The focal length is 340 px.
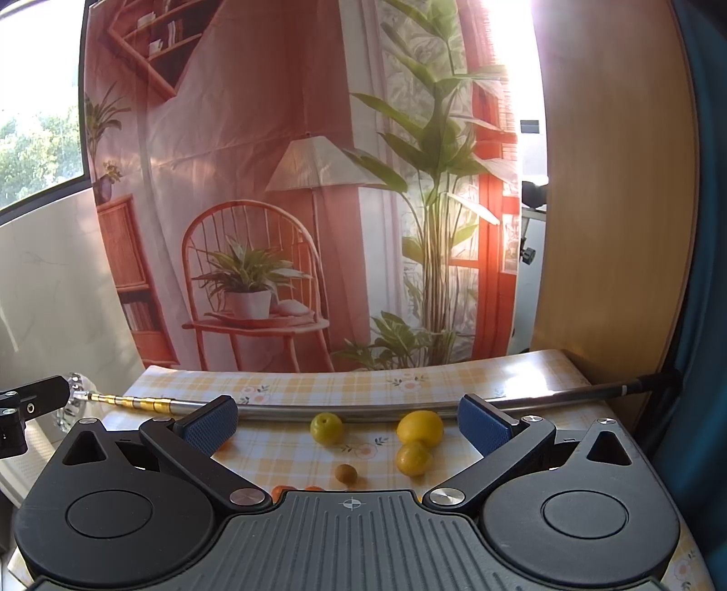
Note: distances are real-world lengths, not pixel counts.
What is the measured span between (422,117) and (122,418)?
890 millimetres

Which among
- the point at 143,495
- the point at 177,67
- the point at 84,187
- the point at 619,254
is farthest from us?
the point at 84,187

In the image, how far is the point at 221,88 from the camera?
0.66 metres

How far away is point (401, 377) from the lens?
2.004 feet

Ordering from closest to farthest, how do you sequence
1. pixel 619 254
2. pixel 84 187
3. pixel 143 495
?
1. pixel 143 495
2. pixel 619 254
3. pixel 84 187

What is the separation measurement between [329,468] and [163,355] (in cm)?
86.3

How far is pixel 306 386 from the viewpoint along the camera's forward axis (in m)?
0.61

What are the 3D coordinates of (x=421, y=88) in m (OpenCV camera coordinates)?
(0.162, -0.509, 0.617)

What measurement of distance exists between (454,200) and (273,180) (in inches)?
16.83

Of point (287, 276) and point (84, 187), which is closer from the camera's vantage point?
point (287, 276)

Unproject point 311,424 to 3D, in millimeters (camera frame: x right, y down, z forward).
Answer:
(-54, 155, 473)

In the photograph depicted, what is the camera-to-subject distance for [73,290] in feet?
3.35

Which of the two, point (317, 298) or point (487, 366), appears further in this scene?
point (317, 298)

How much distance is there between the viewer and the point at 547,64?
419 mm

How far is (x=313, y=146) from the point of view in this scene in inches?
27.87

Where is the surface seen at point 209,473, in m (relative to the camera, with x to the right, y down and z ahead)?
(-0.031, 0.034, 0.065)

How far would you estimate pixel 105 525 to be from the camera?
0.04m

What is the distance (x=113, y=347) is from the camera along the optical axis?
46.97 inches

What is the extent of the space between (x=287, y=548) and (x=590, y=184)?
674 mm

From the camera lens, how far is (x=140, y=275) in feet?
3.01

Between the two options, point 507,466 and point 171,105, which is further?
point 171,105

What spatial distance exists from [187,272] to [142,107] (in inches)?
20.37

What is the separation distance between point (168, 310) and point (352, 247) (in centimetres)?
61.1
